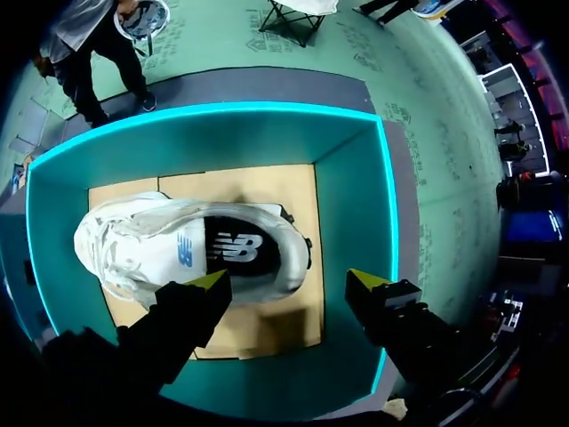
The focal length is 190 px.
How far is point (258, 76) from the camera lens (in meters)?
1.036

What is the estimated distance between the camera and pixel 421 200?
1374mm

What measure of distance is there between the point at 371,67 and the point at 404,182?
176.1 centimetres

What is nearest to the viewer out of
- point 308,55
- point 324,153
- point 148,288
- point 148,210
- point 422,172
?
point 148,288

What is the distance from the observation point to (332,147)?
186mm

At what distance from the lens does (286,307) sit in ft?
0.768

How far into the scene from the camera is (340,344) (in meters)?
0.198

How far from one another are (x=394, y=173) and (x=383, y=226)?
22.6 centimetres

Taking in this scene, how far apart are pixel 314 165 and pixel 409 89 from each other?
218.6 cm

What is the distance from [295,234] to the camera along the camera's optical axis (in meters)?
0.129

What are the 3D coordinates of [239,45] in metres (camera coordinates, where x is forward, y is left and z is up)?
(1.023, 0.377, 1.218)

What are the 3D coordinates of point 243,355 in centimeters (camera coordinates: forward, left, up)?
(21.1, 6.9, -22.7)

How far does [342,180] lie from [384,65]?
215.3 centimetres

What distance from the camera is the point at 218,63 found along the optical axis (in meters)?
0.979

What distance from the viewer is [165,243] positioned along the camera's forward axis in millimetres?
128

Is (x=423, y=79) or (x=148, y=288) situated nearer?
(x=148, y=288)

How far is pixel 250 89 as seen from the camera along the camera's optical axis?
1.015 meters

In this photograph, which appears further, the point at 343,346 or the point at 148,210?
the point at 343,346

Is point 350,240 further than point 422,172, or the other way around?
point 422,172

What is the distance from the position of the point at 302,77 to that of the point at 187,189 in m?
1.287

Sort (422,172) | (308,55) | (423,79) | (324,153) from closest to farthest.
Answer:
(324,153), (308,55), (422,172), (423,79)

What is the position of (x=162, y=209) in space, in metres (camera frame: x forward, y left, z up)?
(0.135, 0.108, -0.004)

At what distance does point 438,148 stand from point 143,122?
2.356 meters
